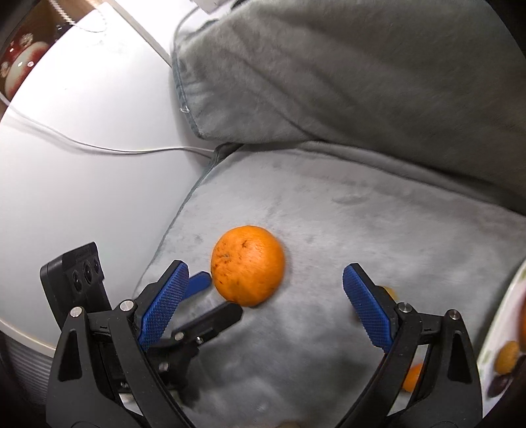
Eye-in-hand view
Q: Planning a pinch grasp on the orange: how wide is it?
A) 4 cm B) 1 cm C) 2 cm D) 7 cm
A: D
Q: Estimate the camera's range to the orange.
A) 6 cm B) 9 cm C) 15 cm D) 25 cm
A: C
